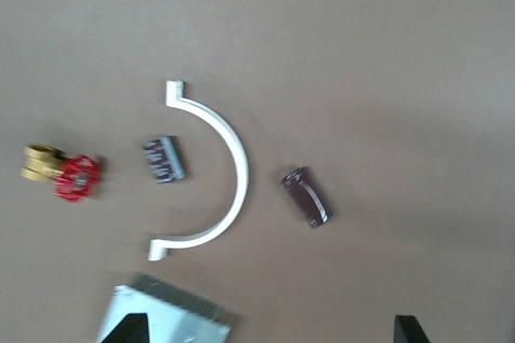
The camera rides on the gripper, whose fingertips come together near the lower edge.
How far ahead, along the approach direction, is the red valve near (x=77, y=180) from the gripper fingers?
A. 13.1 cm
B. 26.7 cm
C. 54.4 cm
B.
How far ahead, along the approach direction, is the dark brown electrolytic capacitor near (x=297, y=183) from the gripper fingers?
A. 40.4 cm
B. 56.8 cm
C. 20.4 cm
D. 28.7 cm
D.
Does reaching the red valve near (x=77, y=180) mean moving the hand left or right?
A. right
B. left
B.
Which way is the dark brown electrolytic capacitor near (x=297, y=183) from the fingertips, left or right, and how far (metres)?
0.010 m right.
